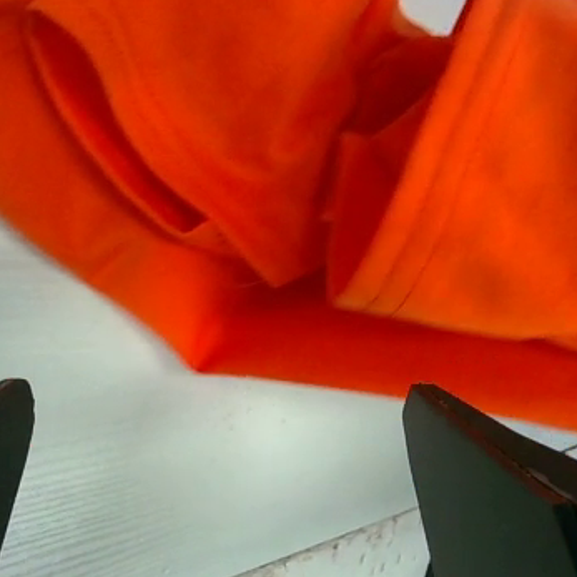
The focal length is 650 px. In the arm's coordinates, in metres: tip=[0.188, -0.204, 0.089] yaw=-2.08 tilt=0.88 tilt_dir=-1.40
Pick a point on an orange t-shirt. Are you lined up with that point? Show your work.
Orange t-shirt: pixel (514, 212)
Going straight down, the gripper lands at: (55, 309)
Gap right in the image ~ 0.076 m
Gap up in the image ~ 0.036 m
Image right, in the arm's axes = (cos(yaw), sin(yaw)) = (cos(-2.08), sin(-2.08)) = (-0.487, -0.873)
Image up, in the arm's axes = (-sin(yaw), cos(yaw)) = (0.873, -0.487)
Move = gap right * image right + gap up * image up = 0.076 * (-0.487, -0.873) + 0.036 * (0.873, -0.487) = (-0.006, -0.084) m
Goal = tip + move = (0.188, -0.204) + (-0.006, -0.084) = (0.182, -0.288) m
Distance to move = sqrt((-0.006)**2 + (-0.084)**2) = 0.084 m
Lined up (within 0.02 m)? 0.084 >= 0.02, so no
